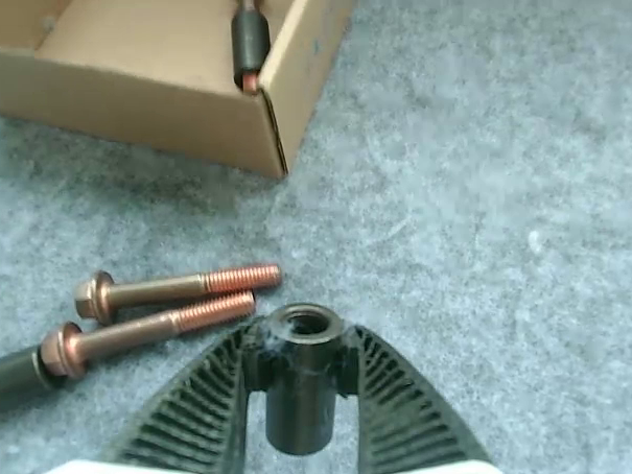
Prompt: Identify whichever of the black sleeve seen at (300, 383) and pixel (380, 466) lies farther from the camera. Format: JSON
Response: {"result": "black sleeve seen at (300, 383)"}

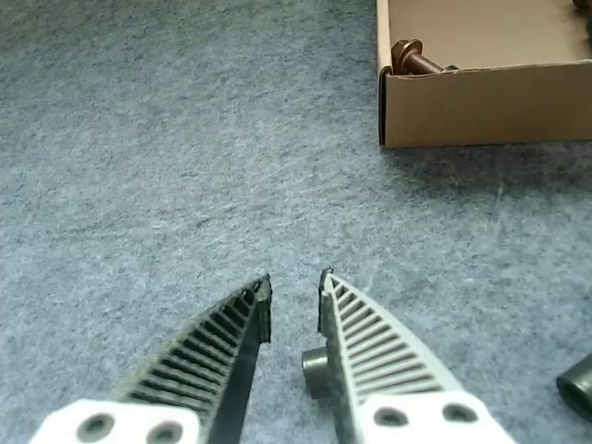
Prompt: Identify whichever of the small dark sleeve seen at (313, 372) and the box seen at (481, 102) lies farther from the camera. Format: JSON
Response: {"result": "box"}

